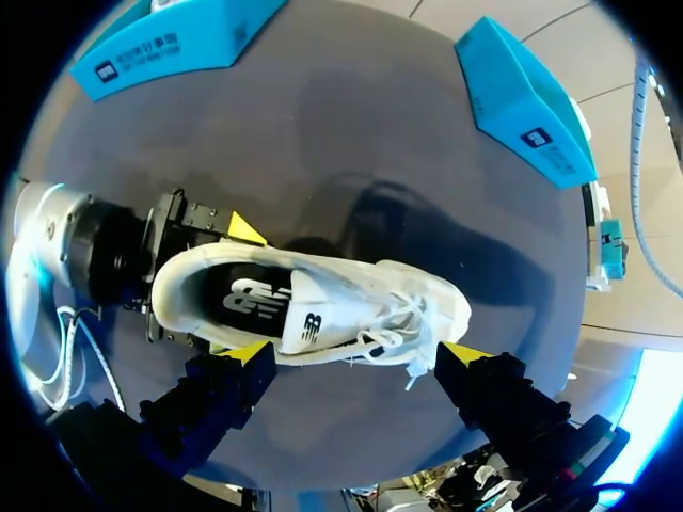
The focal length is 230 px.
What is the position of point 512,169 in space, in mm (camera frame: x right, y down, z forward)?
(300, -180, 327)

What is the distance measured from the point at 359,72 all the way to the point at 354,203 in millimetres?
216

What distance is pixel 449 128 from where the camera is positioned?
28.3 cm

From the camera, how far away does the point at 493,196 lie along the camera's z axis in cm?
30.5

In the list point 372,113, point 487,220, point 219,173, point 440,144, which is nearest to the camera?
point 219,173

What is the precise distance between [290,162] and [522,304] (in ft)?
1.435

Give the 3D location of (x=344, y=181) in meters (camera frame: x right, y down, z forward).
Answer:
(-0.014, -0.089, 0.237)

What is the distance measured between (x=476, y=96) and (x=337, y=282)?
0.427 meters

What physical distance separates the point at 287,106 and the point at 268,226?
6.09 inches

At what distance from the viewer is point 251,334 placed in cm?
16.2

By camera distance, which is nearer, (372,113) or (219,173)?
(219,173)

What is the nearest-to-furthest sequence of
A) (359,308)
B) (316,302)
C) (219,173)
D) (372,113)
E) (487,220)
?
1. (316,302)
2. (359,308)
3. (219,173)
4. (372,113)
5. (487,220)

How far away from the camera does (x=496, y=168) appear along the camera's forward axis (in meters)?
0.311

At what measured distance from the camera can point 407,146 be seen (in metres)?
0.260

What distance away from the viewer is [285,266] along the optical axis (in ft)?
0.431

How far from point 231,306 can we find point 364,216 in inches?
6.45

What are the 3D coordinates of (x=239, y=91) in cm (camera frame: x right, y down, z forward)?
(-15.1, -22.2, 19.7)

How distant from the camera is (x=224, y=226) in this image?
16.1 centimetres

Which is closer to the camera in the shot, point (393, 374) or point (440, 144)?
point (393, 374)

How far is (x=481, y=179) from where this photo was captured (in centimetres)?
29.8

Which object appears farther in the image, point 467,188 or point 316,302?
point 467,188

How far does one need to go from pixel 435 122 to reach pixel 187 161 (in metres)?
0.341

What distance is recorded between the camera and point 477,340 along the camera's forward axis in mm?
294
